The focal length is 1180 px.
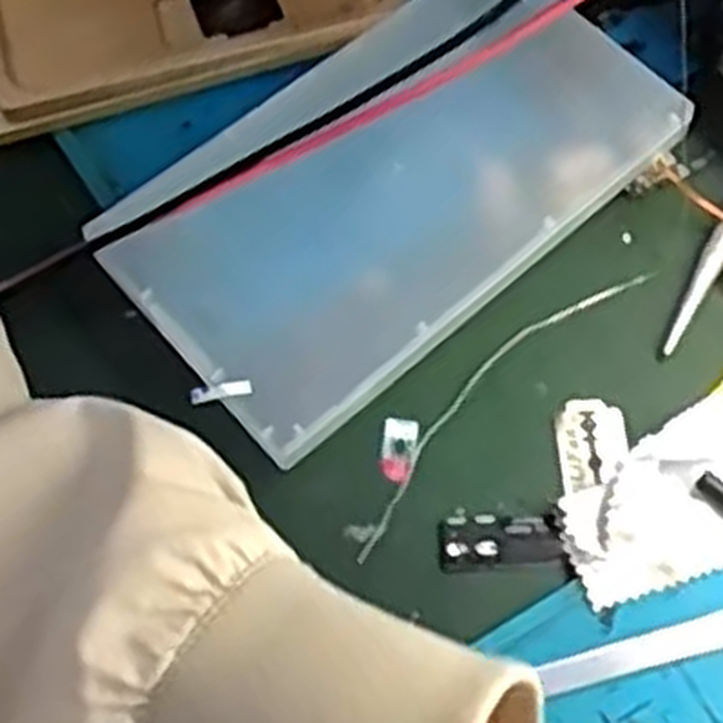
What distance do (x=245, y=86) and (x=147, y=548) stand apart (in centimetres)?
22.5

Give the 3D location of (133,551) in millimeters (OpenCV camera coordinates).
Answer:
(-47, 39, 256)

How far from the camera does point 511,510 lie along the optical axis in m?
0.370

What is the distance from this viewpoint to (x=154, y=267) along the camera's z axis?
0.380 meters

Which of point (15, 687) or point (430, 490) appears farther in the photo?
point (430, 490)

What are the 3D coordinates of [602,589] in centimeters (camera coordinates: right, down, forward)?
(7.2, 6.7, 35.7)

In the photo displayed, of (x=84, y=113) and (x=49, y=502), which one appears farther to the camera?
(x=84, y=113)

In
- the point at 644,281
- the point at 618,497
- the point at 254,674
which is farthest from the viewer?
the point at 644,281

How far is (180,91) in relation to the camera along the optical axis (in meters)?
0.431

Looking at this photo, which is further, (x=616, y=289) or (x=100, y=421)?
(x=616, y=289)

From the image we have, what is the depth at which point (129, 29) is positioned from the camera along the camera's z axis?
45.6 centimetres

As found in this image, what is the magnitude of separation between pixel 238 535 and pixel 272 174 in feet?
0.464

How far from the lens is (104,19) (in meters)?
0.455

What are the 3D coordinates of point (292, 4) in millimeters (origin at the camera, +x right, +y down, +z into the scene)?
(-26, -136, 441)

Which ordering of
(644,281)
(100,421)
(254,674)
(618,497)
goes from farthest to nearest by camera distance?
(644,281) → (618,497) → (100,421) → (254,674)

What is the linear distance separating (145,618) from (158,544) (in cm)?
1.5

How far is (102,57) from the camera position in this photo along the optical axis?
1.489ft

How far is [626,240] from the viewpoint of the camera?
41.0 cm

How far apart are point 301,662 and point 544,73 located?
238 millimetres

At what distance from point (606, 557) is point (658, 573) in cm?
1.6

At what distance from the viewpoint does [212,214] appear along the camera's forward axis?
37.6 centimetres

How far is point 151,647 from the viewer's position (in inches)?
9.94

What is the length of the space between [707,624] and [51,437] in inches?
7.69
